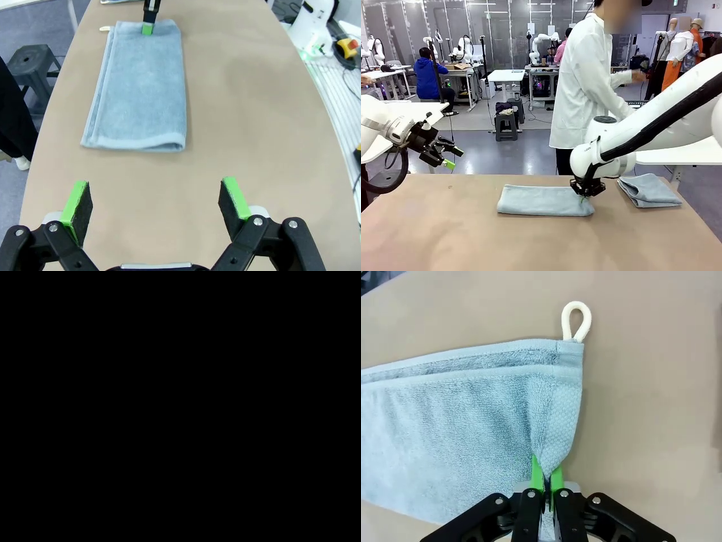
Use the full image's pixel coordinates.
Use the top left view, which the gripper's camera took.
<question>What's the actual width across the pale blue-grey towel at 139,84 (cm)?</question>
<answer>That'd be about 17.5 centimeters.</answer>
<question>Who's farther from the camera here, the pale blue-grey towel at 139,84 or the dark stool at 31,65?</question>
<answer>The farther one is the dark stool.</answer>
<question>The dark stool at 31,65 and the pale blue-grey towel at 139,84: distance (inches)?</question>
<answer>~39.9 inches</answer>
